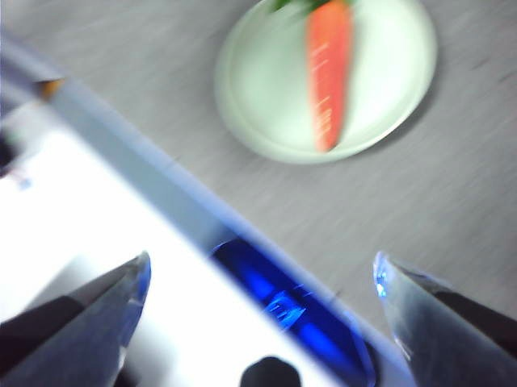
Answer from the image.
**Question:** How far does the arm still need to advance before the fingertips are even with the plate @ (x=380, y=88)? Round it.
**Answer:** Around 24 cm to go.

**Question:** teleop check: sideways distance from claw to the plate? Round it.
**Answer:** 11 cm to the right or so.

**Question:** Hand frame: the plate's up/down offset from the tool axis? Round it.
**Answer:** Estimate: 4 cm up.

